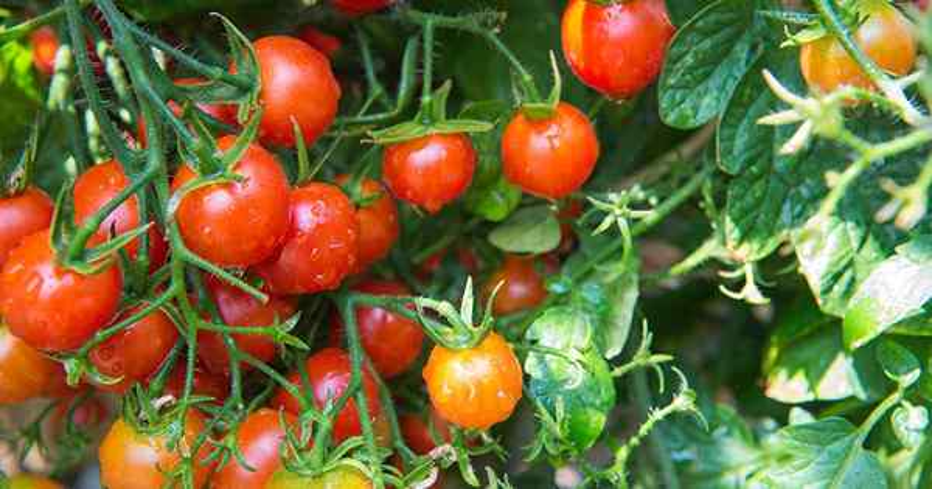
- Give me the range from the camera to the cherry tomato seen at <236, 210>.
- 40.9 cm.
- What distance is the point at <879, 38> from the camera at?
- 42.5 cm.
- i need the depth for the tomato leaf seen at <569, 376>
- 46.1 cm.
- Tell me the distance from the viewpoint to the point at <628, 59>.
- 45.9 cm.
